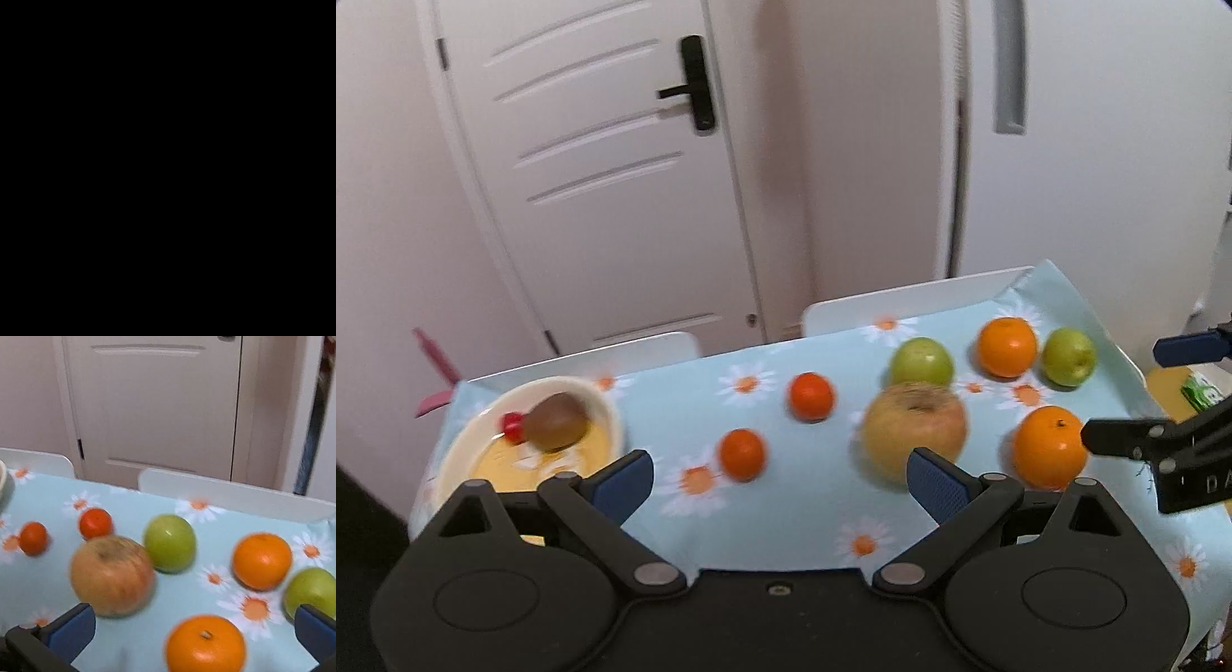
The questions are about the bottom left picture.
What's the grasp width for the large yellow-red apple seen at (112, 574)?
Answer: Around 0.07 meters, I'd say.
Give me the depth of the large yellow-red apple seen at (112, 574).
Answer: Around 0.25 meters.
